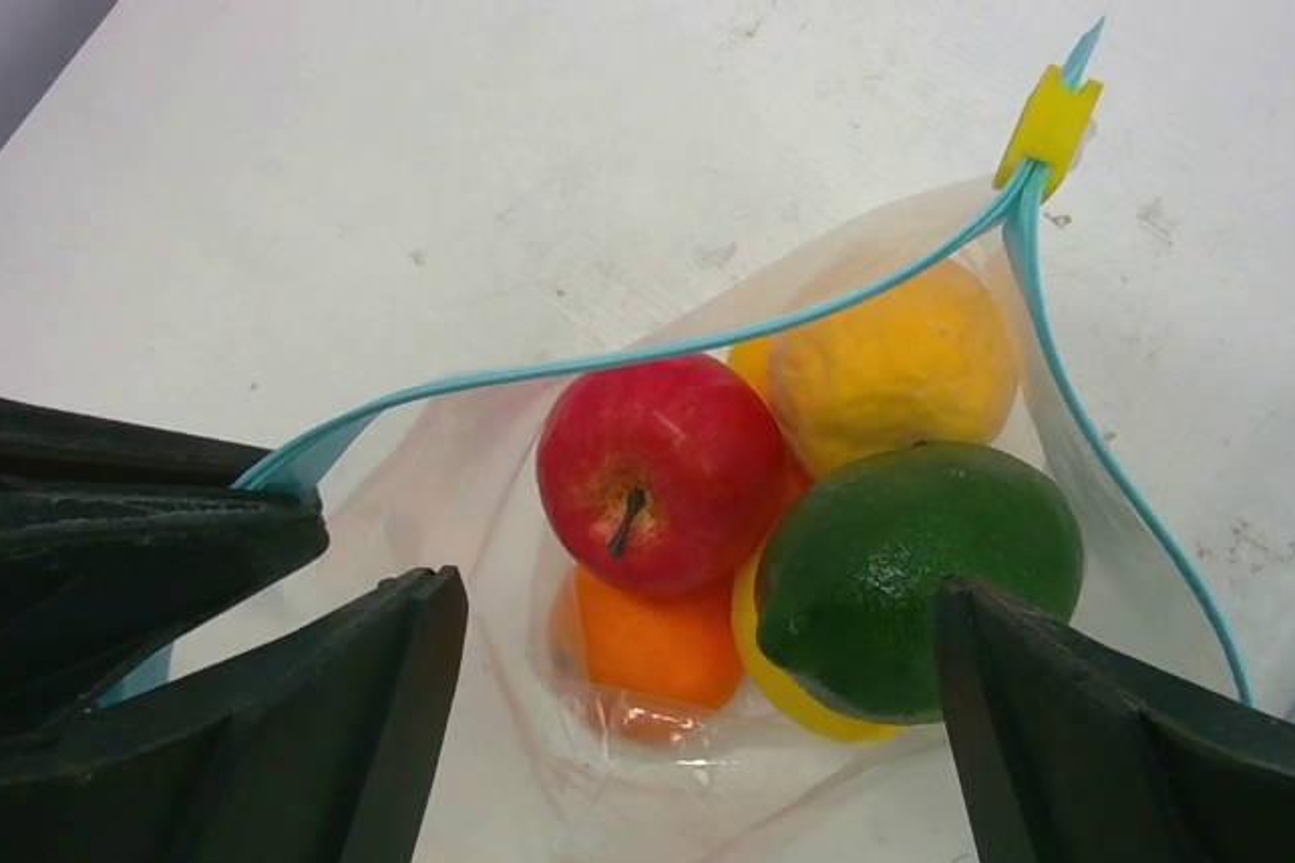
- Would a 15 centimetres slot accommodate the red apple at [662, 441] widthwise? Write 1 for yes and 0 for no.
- 1
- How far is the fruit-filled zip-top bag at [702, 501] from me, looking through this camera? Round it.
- About 25 centimetres.
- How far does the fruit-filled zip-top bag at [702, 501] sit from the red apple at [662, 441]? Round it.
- About 2 centimetres.
